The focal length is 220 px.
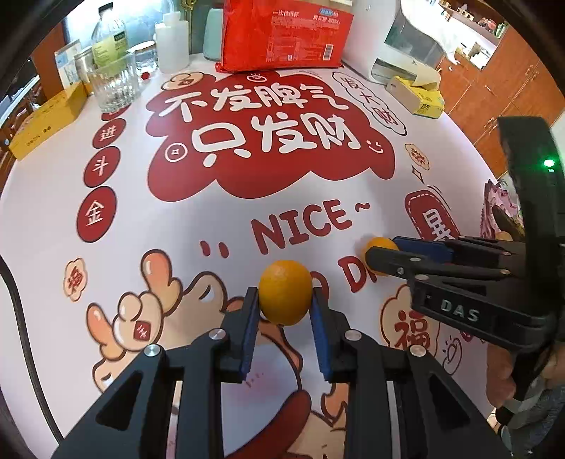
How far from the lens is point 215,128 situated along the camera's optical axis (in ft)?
0.724

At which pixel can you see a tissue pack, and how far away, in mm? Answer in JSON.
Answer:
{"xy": [418, 96], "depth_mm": 317}

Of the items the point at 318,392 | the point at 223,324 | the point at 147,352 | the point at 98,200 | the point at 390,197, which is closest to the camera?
the point at 147,352

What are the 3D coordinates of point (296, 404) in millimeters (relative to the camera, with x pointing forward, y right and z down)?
(127, 11, 123)

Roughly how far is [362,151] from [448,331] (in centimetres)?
24.3

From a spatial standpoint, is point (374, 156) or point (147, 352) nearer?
point (147, 352)

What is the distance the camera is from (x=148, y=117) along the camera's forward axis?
0.707ft

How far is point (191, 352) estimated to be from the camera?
6.4cm

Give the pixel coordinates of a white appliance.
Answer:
(399, 38)

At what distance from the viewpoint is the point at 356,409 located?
42 mm

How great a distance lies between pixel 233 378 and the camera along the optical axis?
0.064 metres

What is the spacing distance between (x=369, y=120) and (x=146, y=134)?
325 millimetres

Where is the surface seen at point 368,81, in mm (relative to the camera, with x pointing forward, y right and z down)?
(384, 208, -377)

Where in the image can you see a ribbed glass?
[113, 82]

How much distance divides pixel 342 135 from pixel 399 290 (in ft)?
0.667

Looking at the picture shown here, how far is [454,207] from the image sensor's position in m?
0.254

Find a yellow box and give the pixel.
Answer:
(49, 121)

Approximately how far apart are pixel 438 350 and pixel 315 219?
19.3cm

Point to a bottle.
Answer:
[109,34]

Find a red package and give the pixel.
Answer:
(286,34)

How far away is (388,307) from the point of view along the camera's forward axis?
0.172 m

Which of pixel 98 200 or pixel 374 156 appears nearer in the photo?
pixel 98 200

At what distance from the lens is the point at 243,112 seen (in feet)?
0.790
